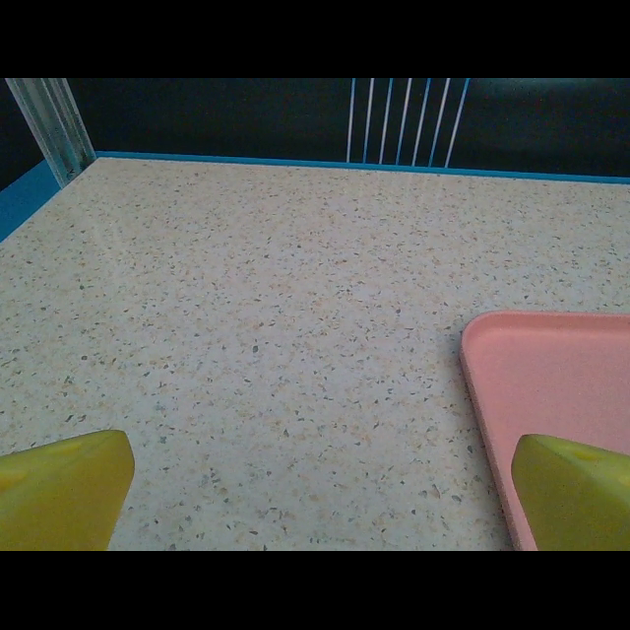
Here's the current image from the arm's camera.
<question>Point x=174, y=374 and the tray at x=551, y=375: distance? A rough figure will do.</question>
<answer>21 cm</answer>
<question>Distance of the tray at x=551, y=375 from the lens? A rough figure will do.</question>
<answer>21 cm</answer>
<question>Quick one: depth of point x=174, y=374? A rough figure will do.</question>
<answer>21 cm</answer>
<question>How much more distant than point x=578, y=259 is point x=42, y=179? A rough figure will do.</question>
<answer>11 cm</answer>
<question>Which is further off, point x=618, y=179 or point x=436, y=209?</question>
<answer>point x=618, y=179</answer>
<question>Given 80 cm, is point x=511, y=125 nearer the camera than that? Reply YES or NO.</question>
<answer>YES</answer>
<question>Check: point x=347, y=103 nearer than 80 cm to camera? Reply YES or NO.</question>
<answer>YES</answer>
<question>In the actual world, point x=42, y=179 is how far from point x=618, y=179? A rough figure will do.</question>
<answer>62 cm</answer>
